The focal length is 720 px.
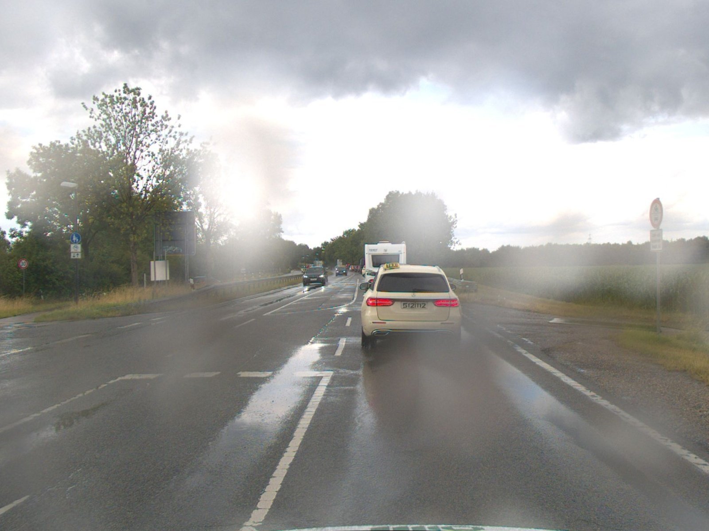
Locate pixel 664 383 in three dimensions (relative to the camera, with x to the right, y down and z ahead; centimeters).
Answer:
(425, 154, 960)

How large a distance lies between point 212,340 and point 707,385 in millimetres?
9577

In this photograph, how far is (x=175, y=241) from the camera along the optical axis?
47.0 m

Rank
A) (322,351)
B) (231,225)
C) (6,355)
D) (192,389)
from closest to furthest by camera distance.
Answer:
(192,389), (322,351), (6,355), (231,225)

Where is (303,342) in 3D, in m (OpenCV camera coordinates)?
(-1.00, 1.46, 14.29)

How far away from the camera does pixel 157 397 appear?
27.9 ft

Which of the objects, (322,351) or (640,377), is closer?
(640,377)

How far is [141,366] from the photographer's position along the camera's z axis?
11.3 m

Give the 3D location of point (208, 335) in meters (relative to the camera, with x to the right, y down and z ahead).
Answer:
(-3.31, 1.51, 16.50)

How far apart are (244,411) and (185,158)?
139 feet

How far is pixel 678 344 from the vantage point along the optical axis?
46.7ft

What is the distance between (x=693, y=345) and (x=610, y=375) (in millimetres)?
5610

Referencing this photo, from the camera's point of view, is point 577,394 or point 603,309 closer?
point 577,394

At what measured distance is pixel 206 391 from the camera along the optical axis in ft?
28.4

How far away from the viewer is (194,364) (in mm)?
11387

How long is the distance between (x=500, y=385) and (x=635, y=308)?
855 inches

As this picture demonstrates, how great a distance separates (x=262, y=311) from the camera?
25.2m

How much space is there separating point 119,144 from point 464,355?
36.3 meters

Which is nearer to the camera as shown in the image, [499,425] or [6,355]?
[499,425]

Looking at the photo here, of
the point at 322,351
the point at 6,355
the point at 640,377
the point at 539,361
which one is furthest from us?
the point at 6,355

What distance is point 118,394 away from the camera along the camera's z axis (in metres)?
8.94

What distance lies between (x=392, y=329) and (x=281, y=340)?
3.17 m

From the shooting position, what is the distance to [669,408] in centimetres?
782
